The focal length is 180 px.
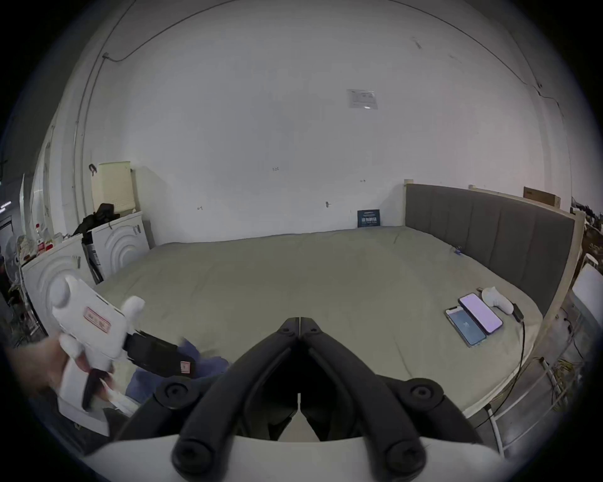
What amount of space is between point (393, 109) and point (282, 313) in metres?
1.532

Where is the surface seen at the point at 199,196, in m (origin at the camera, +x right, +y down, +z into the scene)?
(-0.797, -0.350, 1.226)

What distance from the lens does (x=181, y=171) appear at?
115.9 centimetres

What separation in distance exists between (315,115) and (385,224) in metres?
0.969

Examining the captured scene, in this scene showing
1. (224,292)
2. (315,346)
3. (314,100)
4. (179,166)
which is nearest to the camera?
(315,346)

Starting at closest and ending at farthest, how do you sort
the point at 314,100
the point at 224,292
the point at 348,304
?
1. the point at 348,304
2. the point at 224,292
3. the point at 314,100

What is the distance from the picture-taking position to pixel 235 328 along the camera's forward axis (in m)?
0.422

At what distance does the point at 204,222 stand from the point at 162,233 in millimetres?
516

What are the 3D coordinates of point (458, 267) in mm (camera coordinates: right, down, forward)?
(604, 102, 507)

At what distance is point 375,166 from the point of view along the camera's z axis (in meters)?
1.162

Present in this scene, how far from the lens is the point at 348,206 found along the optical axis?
125.6cm

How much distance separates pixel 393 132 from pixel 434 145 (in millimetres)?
412

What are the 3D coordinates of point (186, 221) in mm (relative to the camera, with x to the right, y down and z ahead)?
(-956, -169, 1287)

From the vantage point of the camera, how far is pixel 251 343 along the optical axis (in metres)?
0.373

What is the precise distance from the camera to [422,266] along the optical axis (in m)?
0.592

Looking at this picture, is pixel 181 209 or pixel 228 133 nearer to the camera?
pixel 228 133

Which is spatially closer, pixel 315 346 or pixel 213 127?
pixel 315 346

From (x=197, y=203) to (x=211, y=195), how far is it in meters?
0.148

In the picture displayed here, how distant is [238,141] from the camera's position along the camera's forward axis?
1.106 m

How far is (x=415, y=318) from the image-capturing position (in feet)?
1.254

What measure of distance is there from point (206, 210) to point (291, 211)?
2.199ft

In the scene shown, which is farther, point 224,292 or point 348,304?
point 224,292

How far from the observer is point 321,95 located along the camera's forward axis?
1000mm
